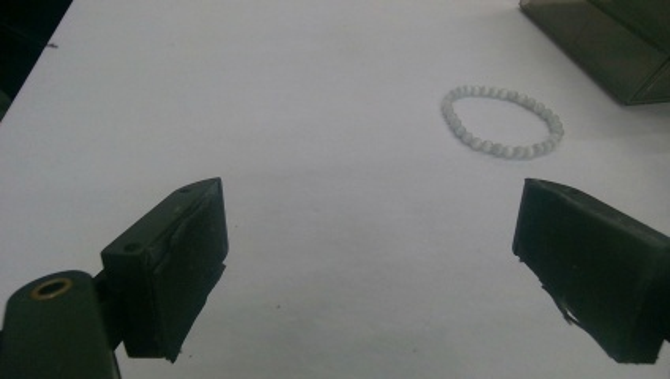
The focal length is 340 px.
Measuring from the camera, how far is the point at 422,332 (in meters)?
0.12

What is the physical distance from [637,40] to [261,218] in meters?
0.24

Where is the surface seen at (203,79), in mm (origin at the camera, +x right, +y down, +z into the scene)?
(-83, -69, 214)

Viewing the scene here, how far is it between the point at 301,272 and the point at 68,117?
0.16 metres

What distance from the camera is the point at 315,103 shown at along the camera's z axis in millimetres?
204

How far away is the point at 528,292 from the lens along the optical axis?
13.7cm

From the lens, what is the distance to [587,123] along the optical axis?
8.05 inches

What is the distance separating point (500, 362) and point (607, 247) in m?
0.07

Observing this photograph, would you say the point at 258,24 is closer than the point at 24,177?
No

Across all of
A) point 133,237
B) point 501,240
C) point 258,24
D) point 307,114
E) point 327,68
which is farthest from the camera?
point 258,24

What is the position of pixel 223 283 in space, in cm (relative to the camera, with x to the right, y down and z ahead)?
(-4.4, 3.7, 13.4)

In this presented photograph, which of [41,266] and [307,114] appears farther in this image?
[307,114]

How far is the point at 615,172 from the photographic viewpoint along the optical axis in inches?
7.12

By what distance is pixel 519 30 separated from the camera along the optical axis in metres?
0.27

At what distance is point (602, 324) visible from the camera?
0.07 metres

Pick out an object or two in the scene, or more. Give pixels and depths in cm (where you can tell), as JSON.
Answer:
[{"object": "bracelet", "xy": [503, 120]}, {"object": "box", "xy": [609, 43], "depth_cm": 21.7}]

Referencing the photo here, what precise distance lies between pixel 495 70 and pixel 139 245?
24.4 centimetres

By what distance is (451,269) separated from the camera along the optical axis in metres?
0.14
